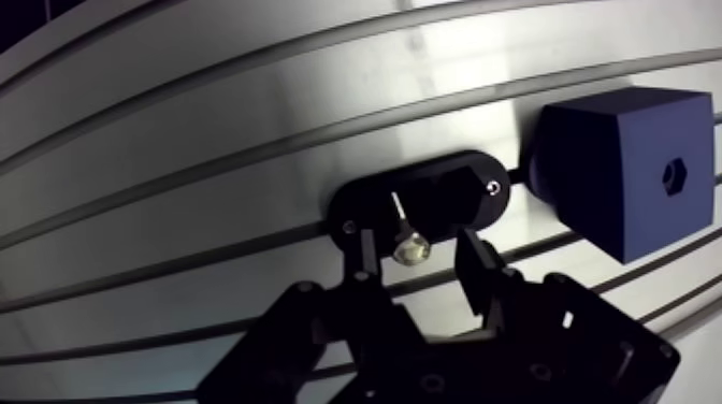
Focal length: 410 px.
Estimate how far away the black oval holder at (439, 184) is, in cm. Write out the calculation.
Real size ≈ 10.4 cm
Edges: (328, 229), (510, 180)
Size in pixels = √((510 - 328)² + (229 - 180)²) = 188 px
Depth = focal length × real size / size in pixels = 410 × 10.4 / 188 = 22.7 cm
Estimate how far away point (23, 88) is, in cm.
19.9
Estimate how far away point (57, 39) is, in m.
0.19
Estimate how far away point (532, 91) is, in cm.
21.8
